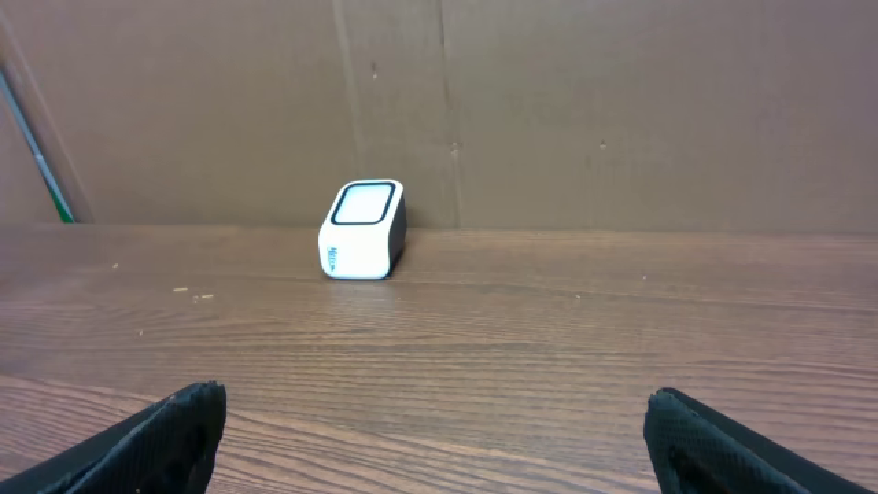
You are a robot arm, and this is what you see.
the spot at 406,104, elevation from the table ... 7.2 inches.
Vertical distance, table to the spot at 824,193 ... 2.1 inches.
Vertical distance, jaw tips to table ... 7.5 inches.
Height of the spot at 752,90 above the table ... 6.9 inches.
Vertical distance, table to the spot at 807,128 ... 5.2 inches.
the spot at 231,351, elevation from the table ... 0.0 inches.
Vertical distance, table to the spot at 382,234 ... 2.2 inches.
